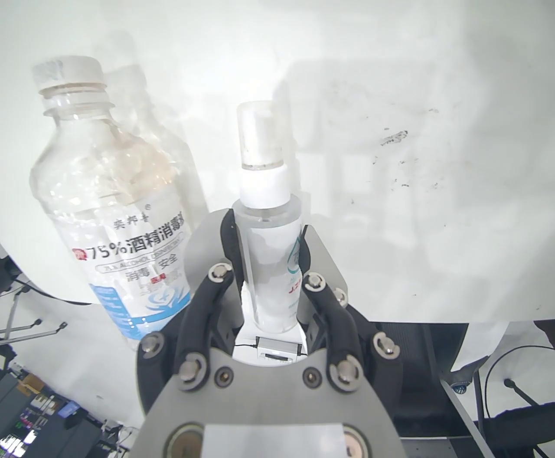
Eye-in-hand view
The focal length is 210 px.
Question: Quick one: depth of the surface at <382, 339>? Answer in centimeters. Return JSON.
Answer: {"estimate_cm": 7.2}

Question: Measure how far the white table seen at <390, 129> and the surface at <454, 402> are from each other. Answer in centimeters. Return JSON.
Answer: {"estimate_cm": 72.7}

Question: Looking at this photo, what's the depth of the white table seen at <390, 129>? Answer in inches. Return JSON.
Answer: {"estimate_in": 4.0}

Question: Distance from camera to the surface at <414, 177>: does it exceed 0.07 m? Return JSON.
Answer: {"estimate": true}

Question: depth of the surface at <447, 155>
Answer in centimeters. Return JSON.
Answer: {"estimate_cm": 10.2}

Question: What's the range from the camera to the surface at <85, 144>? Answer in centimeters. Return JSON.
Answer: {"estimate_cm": 9.6}

